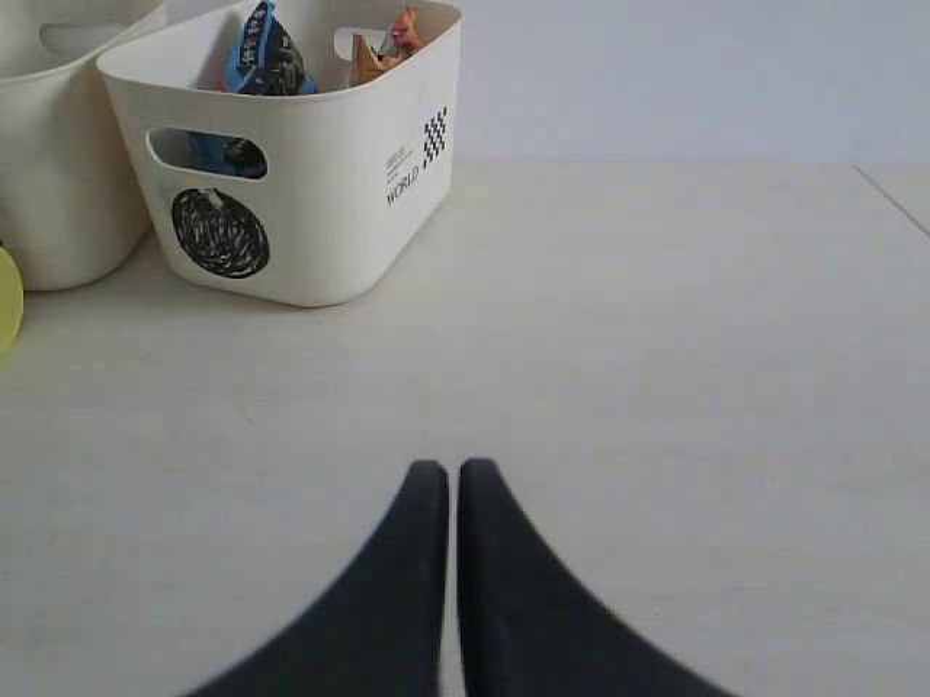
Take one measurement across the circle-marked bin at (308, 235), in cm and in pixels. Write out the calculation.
Actual span ~ 23.0 cm
Edges: (130, 153), (451, 153)
Span in pixels = 451 - 130 = 321 px
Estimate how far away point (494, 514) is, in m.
0.095
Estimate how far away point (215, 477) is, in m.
0.352
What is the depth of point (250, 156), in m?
0.468
